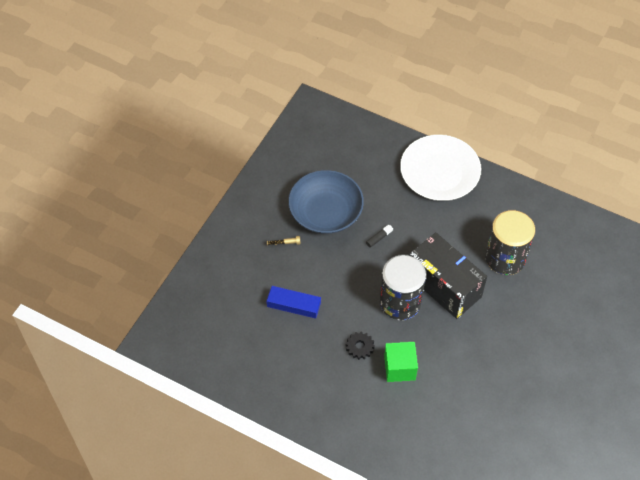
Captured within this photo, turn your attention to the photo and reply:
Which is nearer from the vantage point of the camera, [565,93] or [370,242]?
[370,242]

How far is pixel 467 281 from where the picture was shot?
6.370 feet

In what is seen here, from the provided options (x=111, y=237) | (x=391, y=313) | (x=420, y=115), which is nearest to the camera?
(x=391, y=313)

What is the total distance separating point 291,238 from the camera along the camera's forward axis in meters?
2.064

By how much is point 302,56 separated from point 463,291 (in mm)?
1731

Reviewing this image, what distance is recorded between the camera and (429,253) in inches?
77.60

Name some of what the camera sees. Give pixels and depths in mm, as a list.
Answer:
- block (293, 302): 1979 mm
- box (449, 275): 1948 mm

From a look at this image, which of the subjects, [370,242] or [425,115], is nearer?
[370,242]

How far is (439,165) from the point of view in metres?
2.161

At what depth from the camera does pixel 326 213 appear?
2.102 m

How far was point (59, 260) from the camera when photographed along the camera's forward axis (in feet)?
10.195

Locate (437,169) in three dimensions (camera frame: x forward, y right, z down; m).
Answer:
(2.156, 0.227, -0.136)

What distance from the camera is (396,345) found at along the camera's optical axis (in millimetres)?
1907

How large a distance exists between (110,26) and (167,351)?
1.876 m

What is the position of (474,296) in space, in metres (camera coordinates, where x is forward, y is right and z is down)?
(1.973, 0.273, 0.100)

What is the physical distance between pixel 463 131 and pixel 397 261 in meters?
1.499

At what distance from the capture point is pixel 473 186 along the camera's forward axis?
2115 mm

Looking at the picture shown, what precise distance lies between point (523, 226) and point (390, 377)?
354mm
